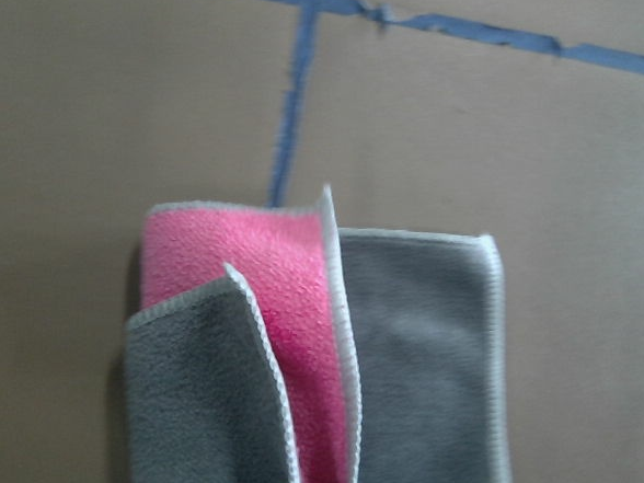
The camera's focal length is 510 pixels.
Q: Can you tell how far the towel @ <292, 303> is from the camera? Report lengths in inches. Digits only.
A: 7.3
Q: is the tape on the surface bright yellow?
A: no, the tape is blue
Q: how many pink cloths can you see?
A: just one
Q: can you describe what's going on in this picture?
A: some folded cloths with pale stitched edges are at the bottom of the view, in pink and grey. behind them is a plain brownish surface with strips of blue tape that meet near the top. the picture is a bit blurry and dim.
